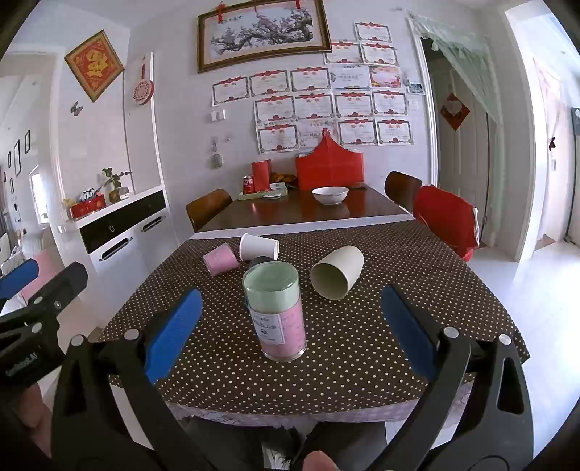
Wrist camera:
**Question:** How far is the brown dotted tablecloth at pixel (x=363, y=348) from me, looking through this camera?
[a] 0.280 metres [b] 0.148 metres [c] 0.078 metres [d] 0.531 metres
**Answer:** a

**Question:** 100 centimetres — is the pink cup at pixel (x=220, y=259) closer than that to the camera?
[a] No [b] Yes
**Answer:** b

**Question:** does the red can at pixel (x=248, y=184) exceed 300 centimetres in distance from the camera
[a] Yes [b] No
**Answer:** b

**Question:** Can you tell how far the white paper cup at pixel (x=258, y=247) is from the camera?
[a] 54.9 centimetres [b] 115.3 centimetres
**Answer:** a

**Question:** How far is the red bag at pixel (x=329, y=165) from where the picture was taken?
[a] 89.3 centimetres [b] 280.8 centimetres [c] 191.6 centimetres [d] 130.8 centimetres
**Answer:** d

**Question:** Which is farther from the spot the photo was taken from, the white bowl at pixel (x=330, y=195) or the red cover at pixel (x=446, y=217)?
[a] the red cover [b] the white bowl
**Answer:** b

